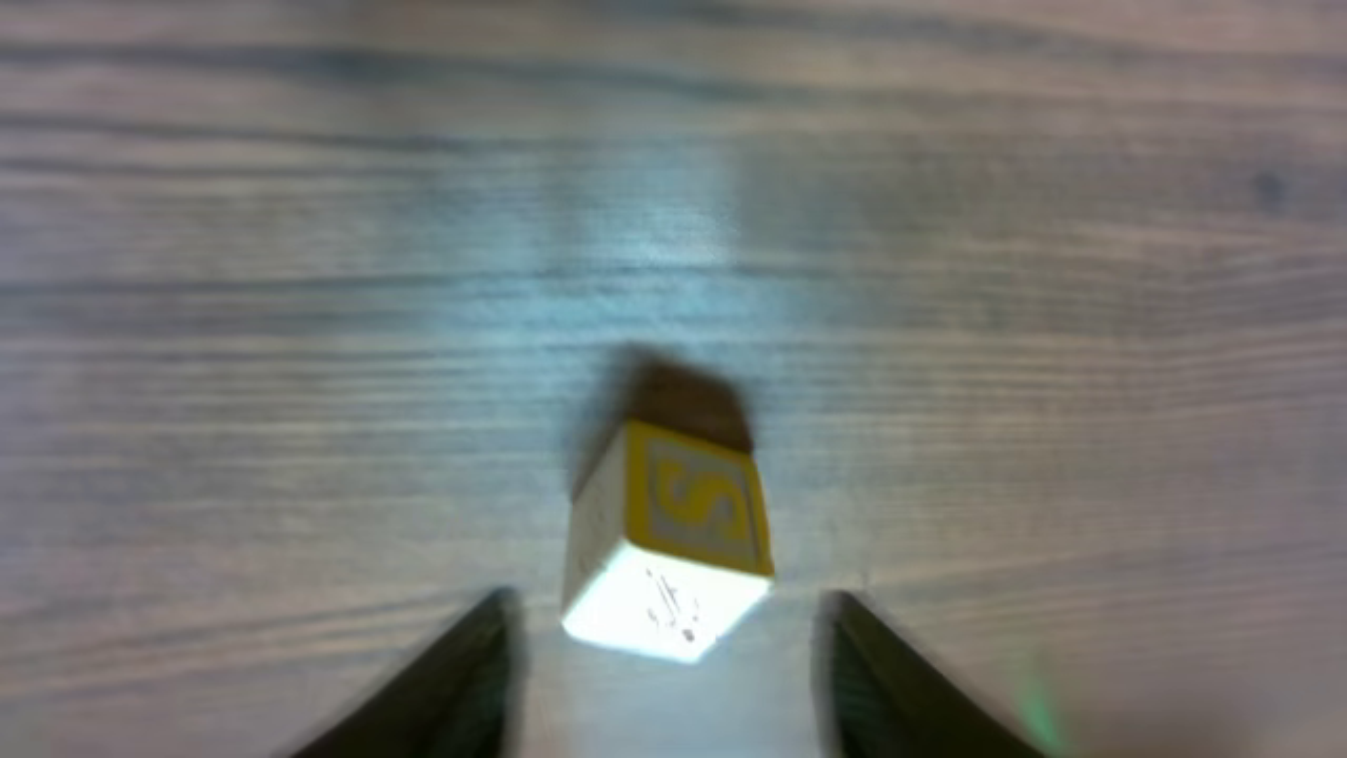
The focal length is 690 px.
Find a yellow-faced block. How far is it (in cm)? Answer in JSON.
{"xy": [670, 548], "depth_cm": 11.3}
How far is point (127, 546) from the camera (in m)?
0.152
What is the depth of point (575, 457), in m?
0.139
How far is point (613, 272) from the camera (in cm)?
11.0
